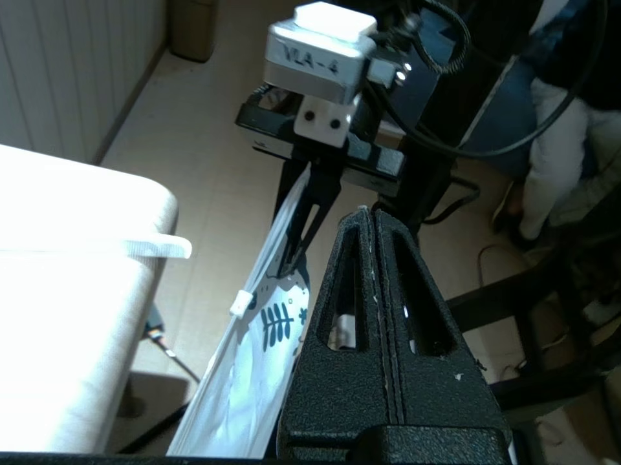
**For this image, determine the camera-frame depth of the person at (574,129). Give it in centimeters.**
139.5cm

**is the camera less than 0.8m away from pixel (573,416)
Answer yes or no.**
No

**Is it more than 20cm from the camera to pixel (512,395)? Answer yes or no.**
Yes

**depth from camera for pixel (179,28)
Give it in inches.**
76.2in

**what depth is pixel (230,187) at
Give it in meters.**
1.563m

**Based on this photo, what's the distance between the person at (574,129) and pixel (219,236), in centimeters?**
126.3cm

